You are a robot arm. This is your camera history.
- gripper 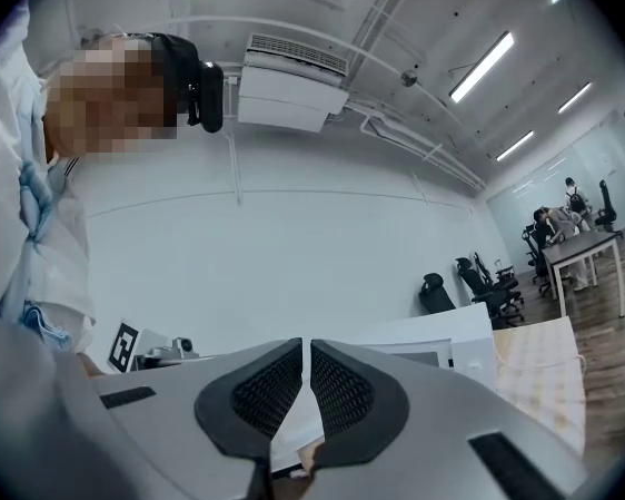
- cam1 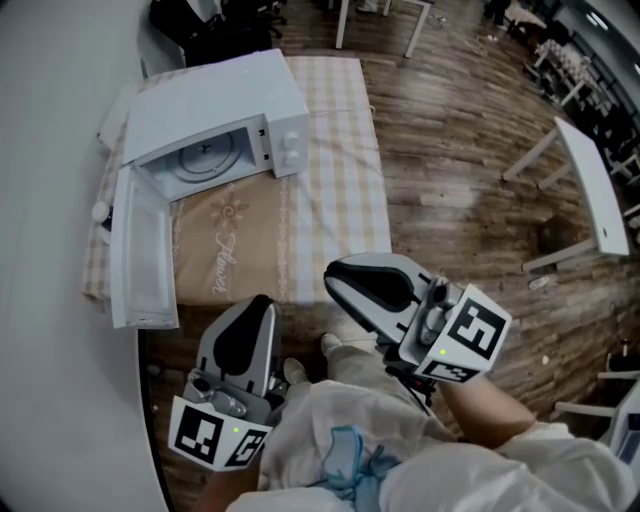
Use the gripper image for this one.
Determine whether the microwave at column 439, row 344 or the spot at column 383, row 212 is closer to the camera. microwave at column 439, row 344
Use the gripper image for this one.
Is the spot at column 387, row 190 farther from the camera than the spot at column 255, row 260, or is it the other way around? spot at column 387, row 190
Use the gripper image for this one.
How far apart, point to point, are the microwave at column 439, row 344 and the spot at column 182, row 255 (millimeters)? 1280
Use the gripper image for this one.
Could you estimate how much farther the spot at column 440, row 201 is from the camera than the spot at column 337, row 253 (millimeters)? 1280
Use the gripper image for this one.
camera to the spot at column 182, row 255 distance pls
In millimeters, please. 897
